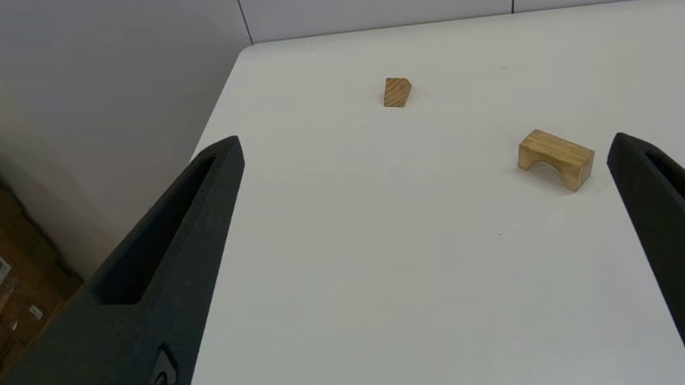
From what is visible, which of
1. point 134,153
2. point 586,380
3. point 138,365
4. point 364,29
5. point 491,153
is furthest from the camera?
point 134,153

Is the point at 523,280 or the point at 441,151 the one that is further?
the point at 441,151

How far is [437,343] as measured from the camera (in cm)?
34.4

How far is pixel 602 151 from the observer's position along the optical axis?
450mm

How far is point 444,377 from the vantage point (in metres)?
0.33

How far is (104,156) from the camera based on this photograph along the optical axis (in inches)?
36.93

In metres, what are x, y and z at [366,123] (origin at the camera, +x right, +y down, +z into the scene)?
(0.029, -0.078, 0.550)

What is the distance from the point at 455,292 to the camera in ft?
1.21

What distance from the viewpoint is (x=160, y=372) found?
7.9 centimetres

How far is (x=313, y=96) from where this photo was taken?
24.13 inches

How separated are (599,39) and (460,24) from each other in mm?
196

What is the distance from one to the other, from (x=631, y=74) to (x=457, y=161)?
9.99 inches

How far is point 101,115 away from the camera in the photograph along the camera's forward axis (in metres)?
0.87

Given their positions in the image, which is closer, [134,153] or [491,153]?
[491,153]

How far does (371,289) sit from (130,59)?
0.61 m

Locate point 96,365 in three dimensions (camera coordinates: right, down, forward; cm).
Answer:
(-3.3, 2.3, 7.0)

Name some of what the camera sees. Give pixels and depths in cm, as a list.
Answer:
- arched block [556,159]: 41.3 cm
- small wedge [396,91]: 56.5 cm

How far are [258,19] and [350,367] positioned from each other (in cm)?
55.8
